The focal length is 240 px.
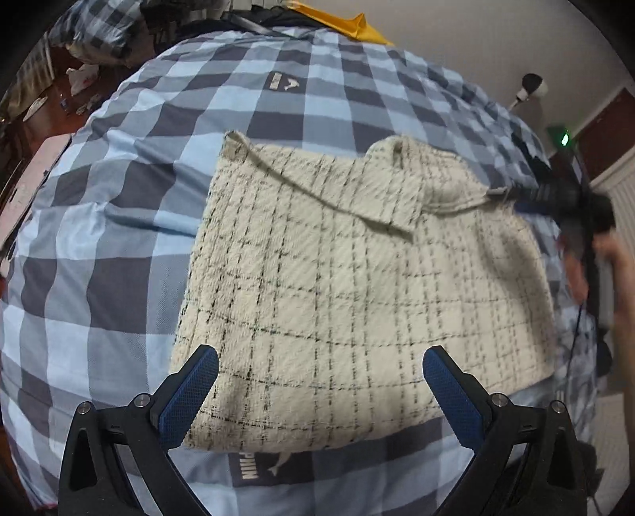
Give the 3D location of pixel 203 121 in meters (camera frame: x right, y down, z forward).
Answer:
(-0.154, -0.199, 0.244)

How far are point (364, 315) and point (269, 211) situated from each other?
0.12 meters

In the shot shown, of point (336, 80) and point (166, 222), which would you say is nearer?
point (166, 222)

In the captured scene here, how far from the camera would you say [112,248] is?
164 millimetres

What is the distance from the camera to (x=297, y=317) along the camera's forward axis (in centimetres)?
17.6

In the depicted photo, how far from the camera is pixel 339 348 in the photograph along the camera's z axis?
17.5 cm

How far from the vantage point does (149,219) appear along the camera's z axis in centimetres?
17.7

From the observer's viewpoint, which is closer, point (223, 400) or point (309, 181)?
point (223, 400)

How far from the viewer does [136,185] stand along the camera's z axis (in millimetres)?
185

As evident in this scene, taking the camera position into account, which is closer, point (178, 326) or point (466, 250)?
point (178, 326)

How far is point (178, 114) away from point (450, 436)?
503mm

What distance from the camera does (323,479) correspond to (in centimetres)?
14.1

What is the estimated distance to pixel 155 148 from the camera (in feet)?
0.69

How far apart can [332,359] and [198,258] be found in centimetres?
12.4

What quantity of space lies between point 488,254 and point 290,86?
390mm

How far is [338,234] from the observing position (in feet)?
0.70

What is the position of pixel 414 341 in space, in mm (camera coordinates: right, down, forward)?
(78, 57, 191)

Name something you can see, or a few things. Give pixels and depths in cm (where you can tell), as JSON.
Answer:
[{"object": "cream garment", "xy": [357, 278], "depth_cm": 19.9}, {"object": "small round fitting", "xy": [532, 85]}, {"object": "red floor", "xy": [48, 114]}]
